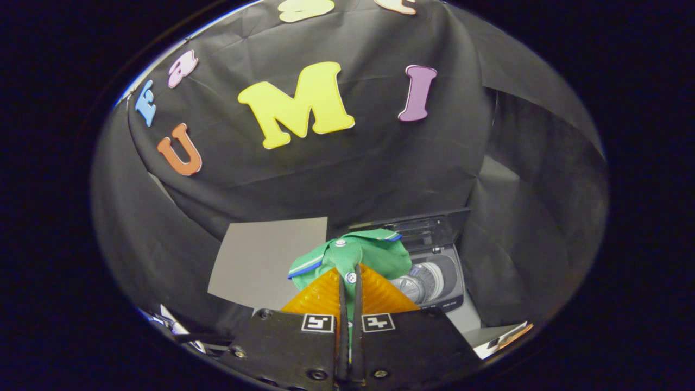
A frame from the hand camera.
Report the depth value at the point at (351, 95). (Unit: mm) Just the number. 493
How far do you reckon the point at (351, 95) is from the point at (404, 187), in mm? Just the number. 577
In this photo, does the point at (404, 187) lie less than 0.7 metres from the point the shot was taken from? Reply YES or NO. NO
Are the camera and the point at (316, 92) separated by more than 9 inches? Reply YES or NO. YES
